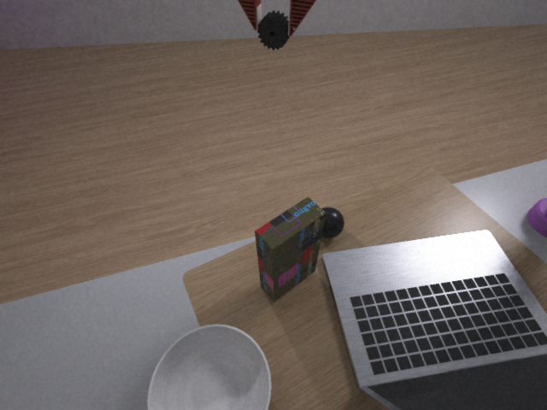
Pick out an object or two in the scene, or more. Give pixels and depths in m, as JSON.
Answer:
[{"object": "gear", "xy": [273, 30], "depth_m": 0.399}, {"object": "ball", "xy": [332, 223], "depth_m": 0.541}, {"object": "box", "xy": [289, 248], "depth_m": 0.405}, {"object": "laptop", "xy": [440, 325], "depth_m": 0.470}]

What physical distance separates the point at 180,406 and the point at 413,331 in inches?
13.38

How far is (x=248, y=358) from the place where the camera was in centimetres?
43.9

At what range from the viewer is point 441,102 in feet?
7.275

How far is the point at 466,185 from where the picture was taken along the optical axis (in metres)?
0.657

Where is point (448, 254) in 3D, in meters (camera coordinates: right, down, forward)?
(0.301, 0.086, 0.544)

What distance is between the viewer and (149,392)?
1.278ft

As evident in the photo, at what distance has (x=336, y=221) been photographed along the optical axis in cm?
54.2

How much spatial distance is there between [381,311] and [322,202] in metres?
1.207

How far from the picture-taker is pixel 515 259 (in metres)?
0.550

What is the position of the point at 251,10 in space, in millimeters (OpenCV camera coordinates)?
(-27, -244, 396)

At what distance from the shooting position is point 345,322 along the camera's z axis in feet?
1.559

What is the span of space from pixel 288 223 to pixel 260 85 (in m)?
2.184

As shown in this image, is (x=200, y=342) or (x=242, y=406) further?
(x=200, y=342)

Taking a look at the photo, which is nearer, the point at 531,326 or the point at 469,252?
the point at 531,326

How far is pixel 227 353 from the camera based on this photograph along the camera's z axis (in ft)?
1.481

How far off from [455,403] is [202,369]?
31.2cm

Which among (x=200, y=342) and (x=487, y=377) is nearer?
(x=487, y=377)
